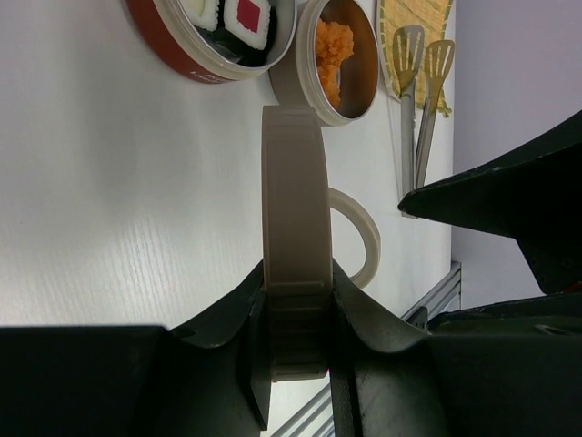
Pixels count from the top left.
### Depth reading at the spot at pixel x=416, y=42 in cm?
About 46.1 centimeters

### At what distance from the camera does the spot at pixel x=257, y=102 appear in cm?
About 31.7 centimeters

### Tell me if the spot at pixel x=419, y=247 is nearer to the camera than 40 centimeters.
No

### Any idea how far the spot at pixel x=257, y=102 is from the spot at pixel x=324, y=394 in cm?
About 35.6 centimeters

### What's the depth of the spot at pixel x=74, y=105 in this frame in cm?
About 21.1 centimeters

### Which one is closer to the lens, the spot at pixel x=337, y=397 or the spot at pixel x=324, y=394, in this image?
The spot at pixel x=337, y=397

